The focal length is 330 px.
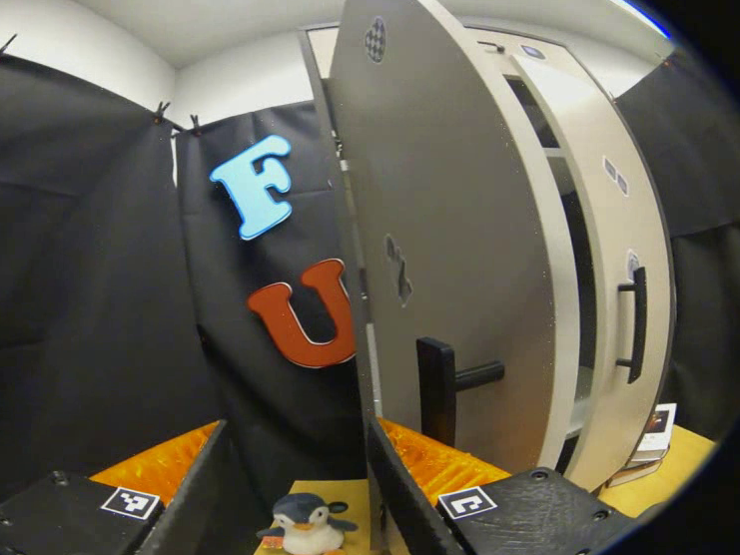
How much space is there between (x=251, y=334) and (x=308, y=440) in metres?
0.443

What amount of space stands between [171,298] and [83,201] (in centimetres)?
40.3

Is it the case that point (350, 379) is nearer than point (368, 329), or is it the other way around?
point (368, 329)

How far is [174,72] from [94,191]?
53.86 inches

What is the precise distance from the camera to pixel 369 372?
1.136 ft

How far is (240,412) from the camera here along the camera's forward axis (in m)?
0.896

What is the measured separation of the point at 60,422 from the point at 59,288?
322mm

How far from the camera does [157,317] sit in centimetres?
70.8

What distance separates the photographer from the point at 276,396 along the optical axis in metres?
0.910

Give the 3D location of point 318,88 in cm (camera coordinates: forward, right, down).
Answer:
(34.7, -5.3, -27.8)

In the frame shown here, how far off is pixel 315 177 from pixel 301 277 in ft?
1.171

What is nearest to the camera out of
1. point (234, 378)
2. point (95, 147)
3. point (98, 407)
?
point (98, 407)

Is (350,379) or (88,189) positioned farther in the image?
(350,379)

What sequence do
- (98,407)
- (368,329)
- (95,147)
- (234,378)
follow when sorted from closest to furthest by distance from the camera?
(368,329)
(98,407)
(95,147)
(234,378)

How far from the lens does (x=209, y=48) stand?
119.1 cm

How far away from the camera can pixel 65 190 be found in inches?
17.20

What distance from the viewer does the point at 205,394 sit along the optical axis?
0.833 meters

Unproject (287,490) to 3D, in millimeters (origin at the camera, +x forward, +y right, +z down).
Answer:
(909, -257, 887)

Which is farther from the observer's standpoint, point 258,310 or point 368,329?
point 258,310

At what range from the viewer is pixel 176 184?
0.858m

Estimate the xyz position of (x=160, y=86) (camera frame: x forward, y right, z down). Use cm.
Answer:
(111.9, -100.9, -116.0)

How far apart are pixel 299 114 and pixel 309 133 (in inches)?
3.83

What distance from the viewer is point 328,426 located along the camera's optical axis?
92.2 cm
